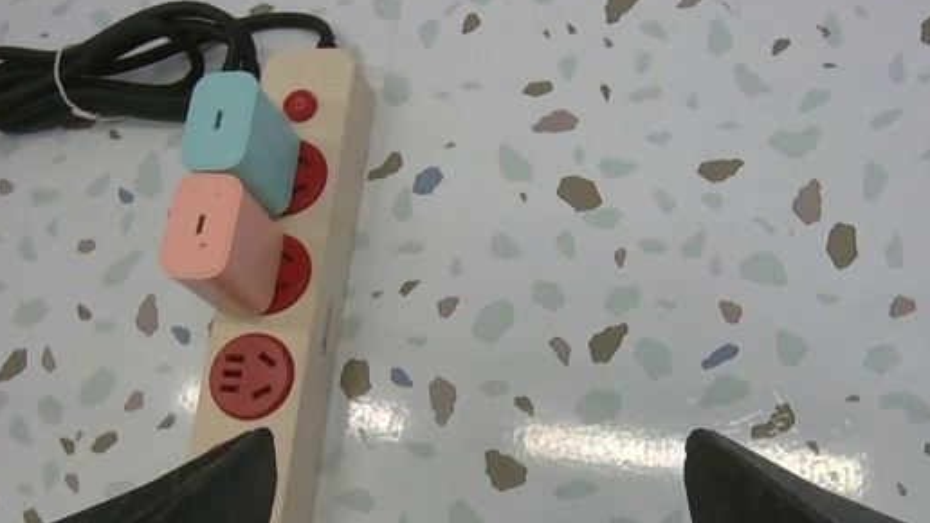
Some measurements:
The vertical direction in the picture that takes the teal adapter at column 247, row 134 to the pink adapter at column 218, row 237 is down.
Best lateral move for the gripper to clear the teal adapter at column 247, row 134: right.
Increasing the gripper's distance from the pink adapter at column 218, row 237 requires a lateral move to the right.
